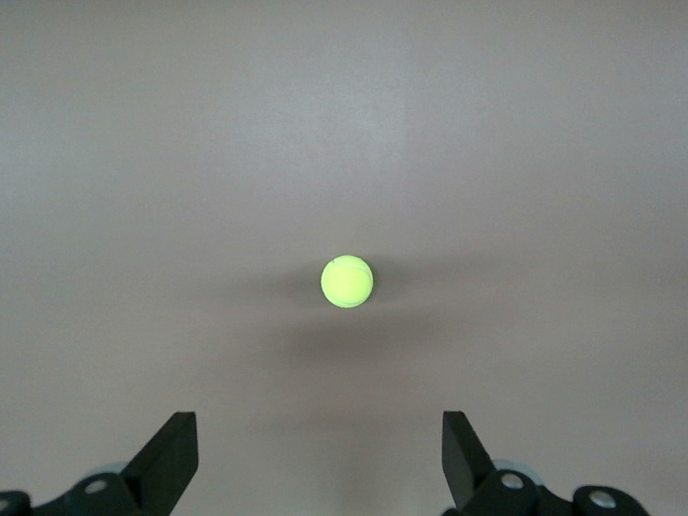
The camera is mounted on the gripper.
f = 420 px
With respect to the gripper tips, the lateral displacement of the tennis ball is 0.010 meters right.
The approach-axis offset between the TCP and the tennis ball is 0.319 meters.
